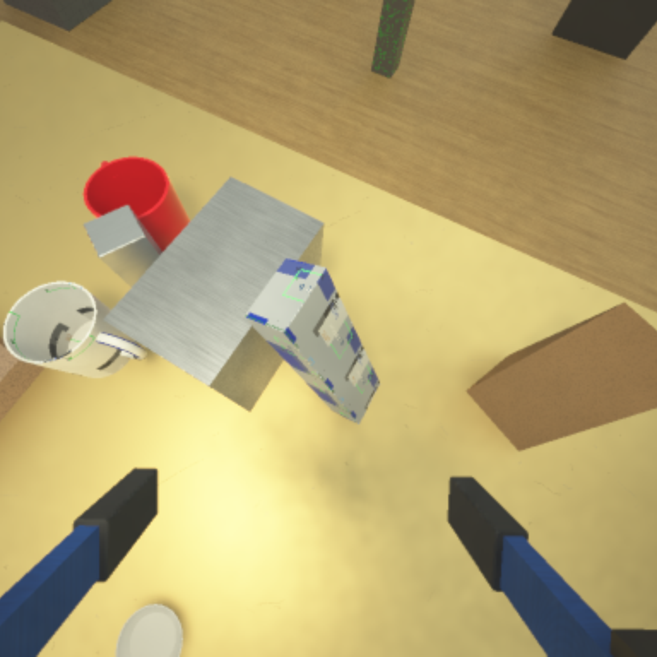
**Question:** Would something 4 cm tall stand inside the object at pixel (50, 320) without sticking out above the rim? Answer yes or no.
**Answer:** Yes

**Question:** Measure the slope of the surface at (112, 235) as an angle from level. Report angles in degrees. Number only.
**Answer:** 0

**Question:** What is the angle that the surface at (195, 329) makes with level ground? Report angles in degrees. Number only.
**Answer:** 0

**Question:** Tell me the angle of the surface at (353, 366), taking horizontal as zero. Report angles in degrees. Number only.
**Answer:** 65

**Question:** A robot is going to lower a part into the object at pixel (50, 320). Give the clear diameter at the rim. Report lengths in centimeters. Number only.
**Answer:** 7

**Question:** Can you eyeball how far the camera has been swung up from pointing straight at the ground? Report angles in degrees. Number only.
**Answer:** 21

